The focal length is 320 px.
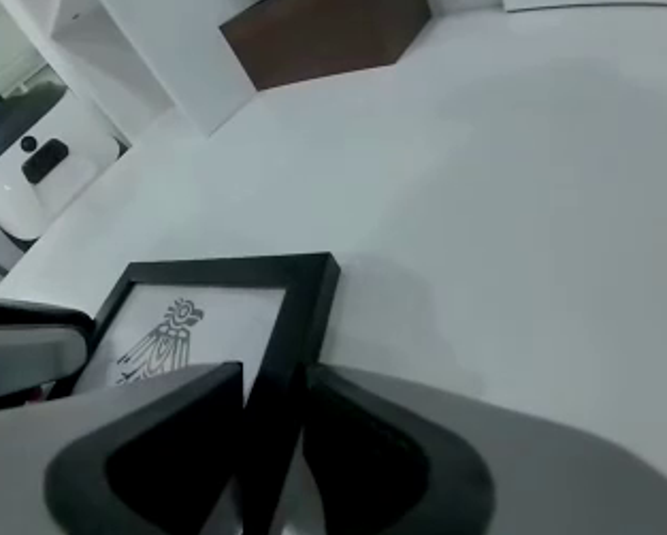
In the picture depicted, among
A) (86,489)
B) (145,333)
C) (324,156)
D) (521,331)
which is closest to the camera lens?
(86,489)

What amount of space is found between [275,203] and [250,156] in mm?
83

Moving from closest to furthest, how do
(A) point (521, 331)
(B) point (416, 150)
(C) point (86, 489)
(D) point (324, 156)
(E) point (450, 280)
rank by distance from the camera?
(C) point (86, 489) → (A) point (521, 331) → (E) point (450, 280) → (B) point (416, 150) → (D) point (324, 156)

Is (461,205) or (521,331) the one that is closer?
(521,331)

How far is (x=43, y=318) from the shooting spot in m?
0.135

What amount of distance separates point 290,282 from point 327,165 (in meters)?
0.098

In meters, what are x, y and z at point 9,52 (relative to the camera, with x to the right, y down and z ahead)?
(-3.903, -2.510, 2.167)

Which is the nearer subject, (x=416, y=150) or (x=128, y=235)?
(x=416, y=150)

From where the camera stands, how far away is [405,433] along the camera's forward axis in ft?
0.244

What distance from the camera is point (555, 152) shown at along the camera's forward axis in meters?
0.138

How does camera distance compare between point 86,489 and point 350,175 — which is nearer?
point 86,489

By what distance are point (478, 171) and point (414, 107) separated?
0.275 feet

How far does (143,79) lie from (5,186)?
0.709m

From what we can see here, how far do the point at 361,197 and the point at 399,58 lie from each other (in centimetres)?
18.3

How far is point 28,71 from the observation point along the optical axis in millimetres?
2504

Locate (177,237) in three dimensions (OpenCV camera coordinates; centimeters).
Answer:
(-11.5, -2.0, 22.2)

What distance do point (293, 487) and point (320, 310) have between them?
0.225 feet

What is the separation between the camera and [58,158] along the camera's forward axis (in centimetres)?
77.2

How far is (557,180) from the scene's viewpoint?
0.130 m

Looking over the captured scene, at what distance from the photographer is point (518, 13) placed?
0.766ft

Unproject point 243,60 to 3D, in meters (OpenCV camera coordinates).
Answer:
(-0.104, -0.251, 0.332)

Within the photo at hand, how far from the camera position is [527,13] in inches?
8.95

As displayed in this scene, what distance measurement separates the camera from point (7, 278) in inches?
14.92
